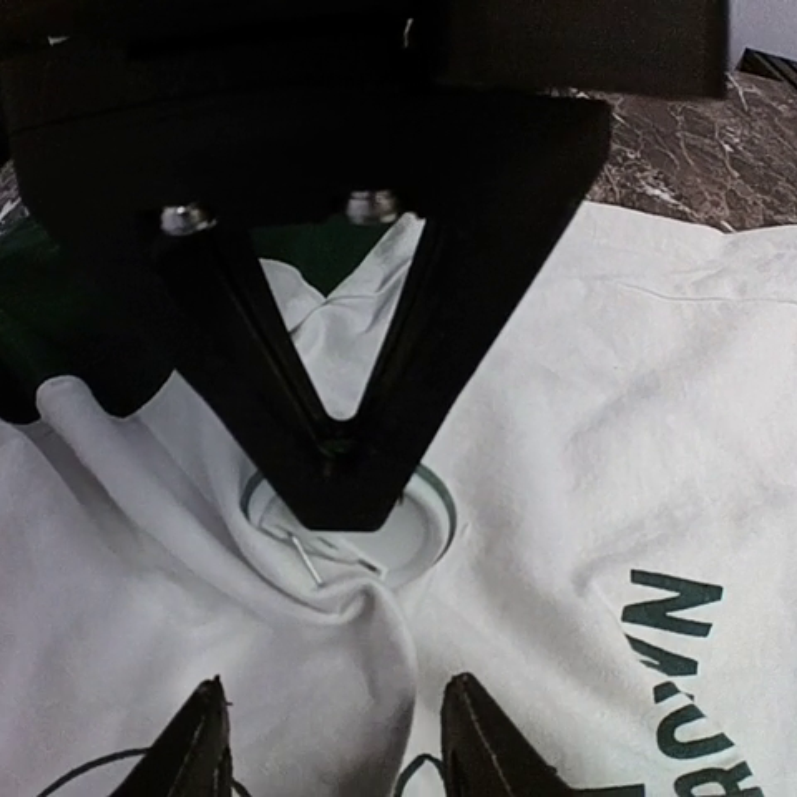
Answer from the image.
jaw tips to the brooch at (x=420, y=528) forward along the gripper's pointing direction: 3 cm.
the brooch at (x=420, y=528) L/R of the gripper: Right.
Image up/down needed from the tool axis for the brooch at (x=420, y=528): Up.
